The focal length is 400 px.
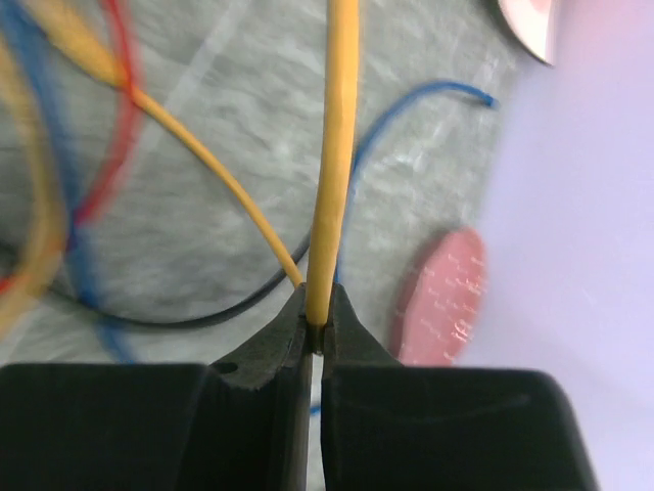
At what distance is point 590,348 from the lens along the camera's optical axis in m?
0.47

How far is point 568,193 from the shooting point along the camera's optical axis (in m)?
0.49

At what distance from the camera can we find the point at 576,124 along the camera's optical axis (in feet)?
1.61

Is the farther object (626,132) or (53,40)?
(626,132)

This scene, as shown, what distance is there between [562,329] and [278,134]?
43.3 centimetres

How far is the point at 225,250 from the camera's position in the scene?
0.758 feet

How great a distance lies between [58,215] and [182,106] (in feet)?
0.24

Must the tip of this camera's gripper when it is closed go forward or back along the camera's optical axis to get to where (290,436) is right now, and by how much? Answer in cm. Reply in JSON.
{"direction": "back", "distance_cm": 8.3}

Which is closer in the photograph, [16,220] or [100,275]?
[16,220]

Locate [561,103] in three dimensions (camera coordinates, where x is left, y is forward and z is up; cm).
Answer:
(-28.6, 50.2, 17.6)

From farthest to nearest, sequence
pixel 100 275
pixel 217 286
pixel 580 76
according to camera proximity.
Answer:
pixel 580 76 > pixel 217 286 > pixel 100 275

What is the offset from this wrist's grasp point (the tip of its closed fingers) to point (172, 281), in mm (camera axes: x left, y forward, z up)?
(80, 61, -2)

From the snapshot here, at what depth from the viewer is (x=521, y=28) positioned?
435mm

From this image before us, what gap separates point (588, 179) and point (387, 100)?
31.4 centimetres

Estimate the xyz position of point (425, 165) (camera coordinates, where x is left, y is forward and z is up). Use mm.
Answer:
(-87, 383, 75)

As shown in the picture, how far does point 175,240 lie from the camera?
0.675ft

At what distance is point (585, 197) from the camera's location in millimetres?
480

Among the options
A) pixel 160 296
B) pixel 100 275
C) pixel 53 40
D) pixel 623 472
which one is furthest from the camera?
pixel 623 472

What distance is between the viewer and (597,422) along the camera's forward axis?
18.12 inches

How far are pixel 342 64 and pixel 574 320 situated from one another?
0.51 meters

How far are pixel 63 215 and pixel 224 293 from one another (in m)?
0.10

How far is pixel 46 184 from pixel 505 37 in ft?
1.55

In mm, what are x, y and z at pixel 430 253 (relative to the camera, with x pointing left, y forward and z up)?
(-96, 401, -10)

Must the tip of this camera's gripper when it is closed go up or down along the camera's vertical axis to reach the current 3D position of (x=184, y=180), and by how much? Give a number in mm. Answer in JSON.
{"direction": "up", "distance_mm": 50}

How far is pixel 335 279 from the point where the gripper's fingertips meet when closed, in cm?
16.7

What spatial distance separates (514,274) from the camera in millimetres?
525
